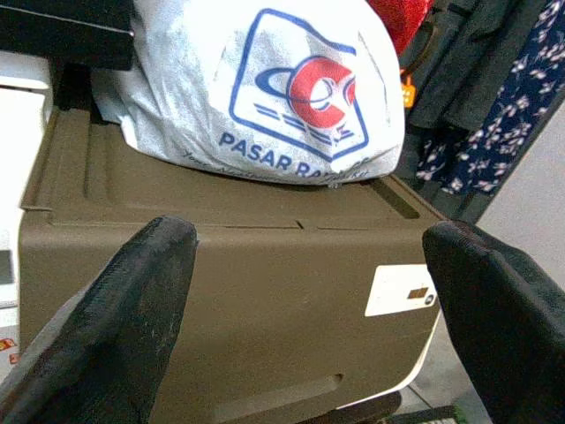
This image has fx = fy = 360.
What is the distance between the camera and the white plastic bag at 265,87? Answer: Roughly 12.1in from the viewpoint.
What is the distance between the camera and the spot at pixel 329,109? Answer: Roughly 12.9in from the viewpoint.
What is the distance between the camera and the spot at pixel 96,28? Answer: Roughly 10.6in from the viewpoint.
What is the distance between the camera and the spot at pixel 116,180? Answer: Roughly 10.6in from the viewpoint.
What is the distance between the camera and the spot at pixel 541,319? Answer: Roughly 2.4in from the viewpoint.
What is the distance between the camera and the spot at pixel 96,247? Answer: Roughly 8.0in from the viewpoint.
